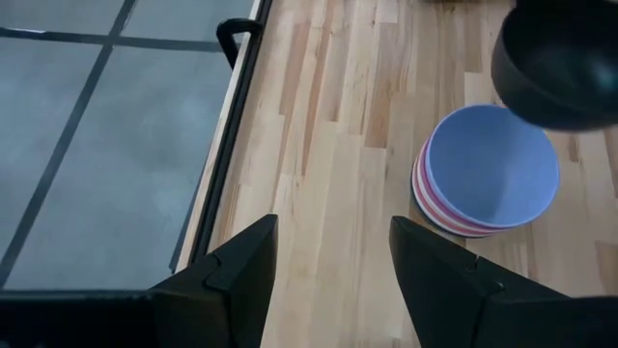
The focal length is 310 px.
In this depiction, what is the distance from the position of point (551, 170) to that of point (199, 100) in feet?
5.992

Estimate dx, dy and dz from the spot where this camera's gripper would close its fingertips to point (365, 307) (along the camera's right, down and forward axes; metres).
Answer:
(0.071, 0.178, 0.358)

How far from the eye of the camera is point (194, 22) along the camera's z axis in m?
2.085

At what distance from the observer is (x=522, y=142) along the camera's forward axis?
40.1cm

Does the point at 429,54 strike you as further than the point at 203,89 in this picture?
No

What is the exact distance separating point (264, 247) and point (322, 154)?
483 millimetres

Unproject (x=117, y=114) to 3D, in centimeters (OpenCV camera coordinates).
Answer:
(-118.0, -37.8, 188.9)

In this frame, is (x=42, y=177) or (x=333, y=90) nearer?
(x=333, y=90)

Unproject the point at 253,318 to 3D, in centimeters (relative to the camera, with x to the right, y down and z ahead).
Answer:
(-1.4, 3.5, 7.7)

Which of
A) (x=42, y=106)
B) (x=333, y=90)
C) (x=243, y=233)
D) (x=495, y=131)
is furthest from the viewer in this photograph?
(x=42, y=106)

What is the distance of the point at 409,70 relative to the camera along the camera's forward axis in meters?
0.605

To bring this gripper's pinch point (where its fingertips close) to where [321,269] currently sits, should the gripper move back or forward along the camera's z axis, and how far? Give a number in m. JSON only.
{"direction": "forward", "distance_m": 0.384}

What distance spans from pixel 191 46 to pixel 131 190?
0.991 metres

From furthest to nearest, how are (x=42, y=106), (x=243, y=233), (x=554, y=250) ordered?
(x=42, y=106) > (x=554, y=250) > (x=243, y=233)

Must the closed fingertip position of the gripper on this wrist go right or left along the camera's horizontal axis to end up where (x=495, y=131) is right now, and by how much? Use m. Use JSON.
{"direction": "right", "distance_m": 0.234}

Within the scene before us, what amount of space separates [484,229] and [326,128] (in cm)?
31.2

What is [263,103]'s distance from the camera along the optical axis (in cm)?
60.8

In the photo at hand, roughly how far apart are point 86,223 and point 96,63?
3.592 ft

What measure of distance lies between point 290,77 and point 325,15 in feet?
0.570

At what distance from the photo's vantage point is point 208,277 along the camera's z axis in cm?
6.5

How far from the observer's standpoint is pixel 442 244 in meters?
0.083

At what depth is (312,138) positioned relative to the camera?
57.3 centimetres

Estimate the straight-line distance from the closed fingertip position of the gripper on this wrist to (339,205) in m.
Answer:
0.418

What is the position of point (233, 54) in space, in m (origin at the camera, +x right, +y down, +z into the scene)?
(-0.169, -0.264, 0.676)

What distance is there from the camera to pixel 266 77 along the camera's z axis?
2.067 ft

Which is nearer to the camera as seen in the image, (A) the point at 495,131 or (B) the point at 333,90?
(A) the point at 495,131

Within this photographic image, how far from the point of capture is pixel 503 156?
423mm
